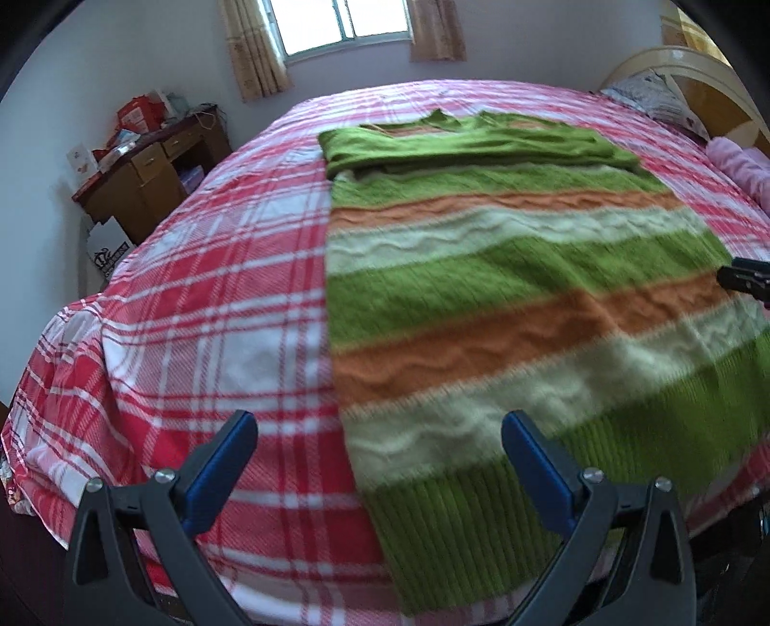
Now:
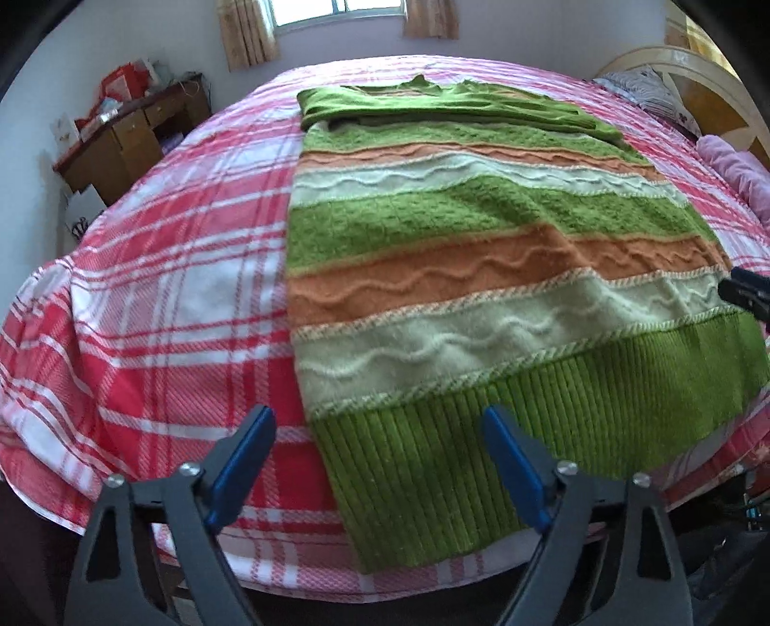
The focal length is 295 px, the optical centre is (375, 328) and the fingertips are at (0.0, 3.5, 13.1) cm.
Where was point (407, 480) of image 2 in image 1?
[449, 538]
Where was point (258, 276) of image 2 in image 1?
[301, 349]
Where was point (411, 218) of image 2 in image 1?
[450, 290]
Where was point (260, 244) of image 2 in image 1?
[299, 313]
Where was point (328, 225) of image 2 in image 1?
[368, 298]
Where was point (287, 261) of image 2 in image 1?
[330, 335]
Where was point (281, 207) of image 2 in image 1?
[317, 272]
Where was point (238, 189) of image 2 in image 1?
[270, 247]
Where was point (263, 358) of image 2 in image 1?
[312, 431]
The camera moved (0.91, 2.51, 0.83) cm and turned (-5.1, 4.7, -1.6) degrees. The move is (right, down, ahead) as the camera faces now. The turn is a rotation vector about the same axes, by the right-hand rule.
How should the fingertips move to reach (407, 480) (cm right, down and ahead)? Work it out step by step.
Match in image 1: (449, 538)
Lens distortion: too large to triangulate
Depth by eye ≈ 10.7 cm
Right of the camera ≈ 1.3 cm
Down from the camera ≈ 6.1 cm
From the fingertips = (right, down, depth) − fingertips = (1.3, 6.1, 10.7) − (0.0, 3.5, 13.1) = (1.3, 2.6, -2.4) cm
If I closed now, would that point be between the fingertips? no
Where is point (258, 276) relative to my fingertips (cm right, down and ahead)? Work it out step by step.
Match in image 1: (301, 349)
Lens distortion: too large to triangulate
Depth by eye ≈ 15.5 cm
Right of the camera ≈ -6.6 cm
Down from the camera ≈ -2.9 cm
From the fingertips = (right, down, depth) − fingertips = (-6.6, -2.9, 15.5) − (0.0, 3.5, 13.1) = (-6.6, -6.4, 2.4) cm
If I closed now, would that point be between the fingertips? no
